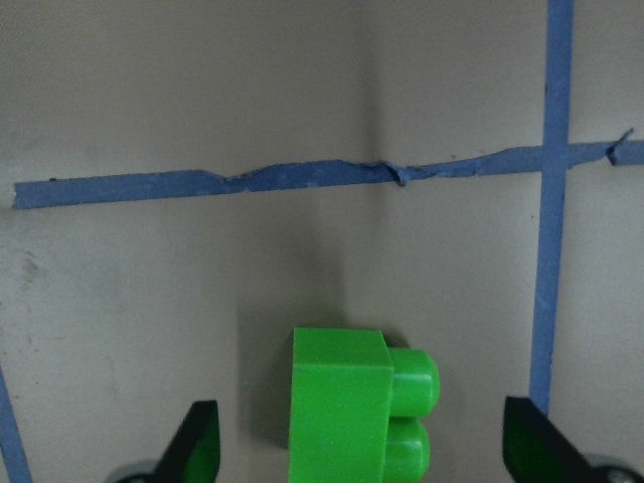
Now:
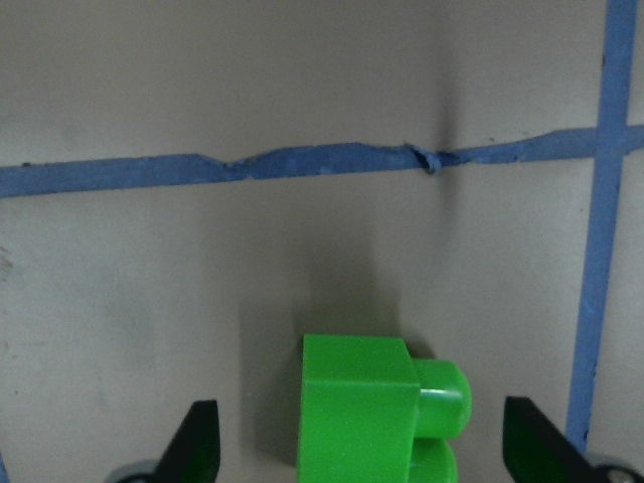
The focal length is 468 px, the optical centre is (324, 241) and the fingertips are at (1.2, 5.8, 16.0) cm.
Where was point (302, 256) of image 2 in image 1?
[292, 259]
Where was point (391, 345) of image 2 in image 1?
[370, 336]
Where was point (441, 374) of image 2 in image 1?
[413, 361]
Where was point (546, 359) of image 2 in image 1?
[508, 349]
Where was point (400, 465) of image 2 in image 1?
[379, 442]
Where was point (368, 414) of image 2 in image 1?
[350, 395]
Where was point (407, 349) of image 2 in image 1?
[384, 339]
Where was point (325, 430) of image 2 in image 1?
[313, 410]
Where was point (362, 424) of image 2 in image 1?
[345, 405]
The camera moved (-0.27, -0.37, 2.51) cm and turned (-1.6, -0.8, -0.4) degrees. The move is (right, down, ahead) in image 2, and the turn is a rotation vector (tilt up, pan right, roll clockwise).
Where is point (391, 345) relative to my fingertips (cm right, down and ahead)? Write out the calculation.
In image 1: (370, 336)
Lens distortion: small
Corrected for the turn = (370, 336) rotated by (1.6, 0.8, 0.4) degrees = (376, 323)
Disparity in y = 323 - 345 = -22 px
Pixels from centre = 323 - 241 = 82 px
Depth = (focal length * move down - pixels from centre * move ahead) / disparity = (468 * (-0.37) - 82 * 2.51) / (-22) = (-173.16 - 205.82) / (-22) = -378.98 / (-22) = 17.2 cm
Right of the camera = (x - centre x) * depth / focal length = (391 - 324) * 17.2 / 468 = 2.5 cm
Down from the camera = (y - centre y) * depth / focal length = (345 - 241) * 17.2 / 468 = 3.8 cm
Offset = (right, down, depth) - fingertips = (2.5, 3.8, 17.2) - (1.2, 5.8, 16.0) = (1.3, -2.0, 1.2) cm
Between the fingers? maybe
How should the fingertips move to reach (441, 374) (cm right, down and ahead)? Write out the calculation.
In image 1: (413, 361)
Lens distortion: small
Corrected for the turn = (413, 361) rotated by (1.6, 0.8, 0.4) degrees = (418, 348)
Disparity in y = 348 - 374 = -26 px
Pixels from centre = 348 - 241 = 107 px
Depth = (focal length * move down - pixels from centre * move ahead) / disparity = (468 * (-0.37) - 107 * 2.51) / (-26) = (-173.16 - 268.57) / (-26) = -441.73 / (-26) = 17.0 cm
Right of the camera = (x - centre x) * depth / focal length = (441 - 324) * 17.0 / 468 = 4.2 cm
Down from the camera = (y - centre y) * depth / focal length = (374 - 241) * 17.0 / 468 = 4.8 cm
Offset = (right, down, depth) - fingertips = (4.2, 4.8, 17.0) - (1.2, 5.8, 16.0) = (3.0, -1.0, 1.0) cm
Between the fingers? maybe
